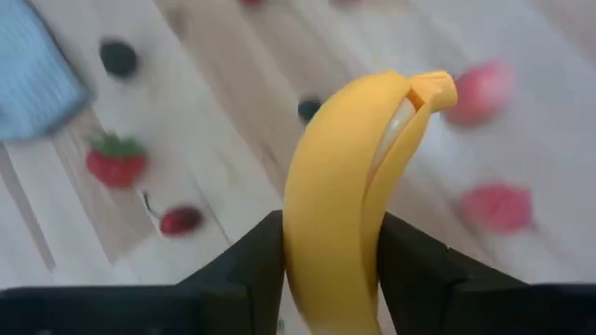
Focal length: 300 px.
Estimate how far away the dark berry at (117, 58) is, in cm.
20.3
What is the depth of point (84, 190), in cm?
22.7
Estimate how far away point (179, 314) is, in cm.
3.6
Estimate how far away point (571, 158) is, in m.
0.15
